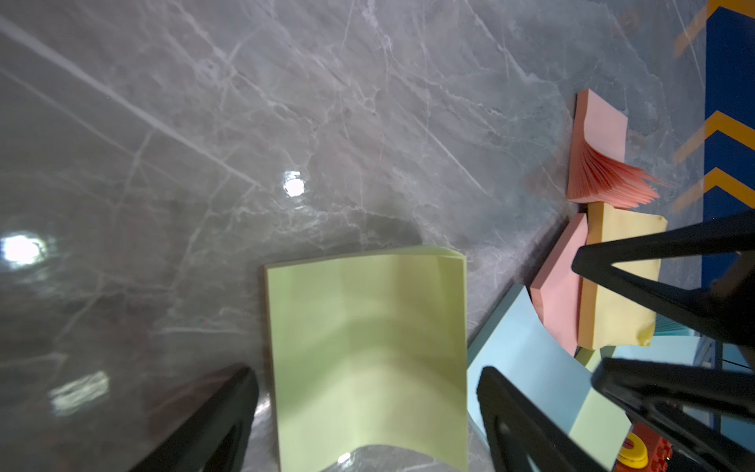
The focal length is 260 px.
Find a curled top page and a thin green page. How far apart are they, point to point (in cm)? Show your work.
Curled top page: at (604, 179), depth: about 18.3 cm
Thin green page: at (342, 369), depth: about 10.4 cm
Gap in the image plane: about 19.4 cm
Depth gap = 18.3 - 10.4 = 7.9 cm
Total distance = sqrt(gap in the image plane^2 + depth gap^2) = sqrt(19.4^2 + 7.9^2) = 20.9 cm
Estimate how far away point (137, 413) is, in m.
0.082
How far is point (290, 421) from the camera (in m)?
0.099
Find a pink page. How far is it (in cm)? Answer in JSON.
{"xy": [557, 284], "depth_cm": 18.4}
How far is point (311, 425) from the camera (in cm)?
10.2
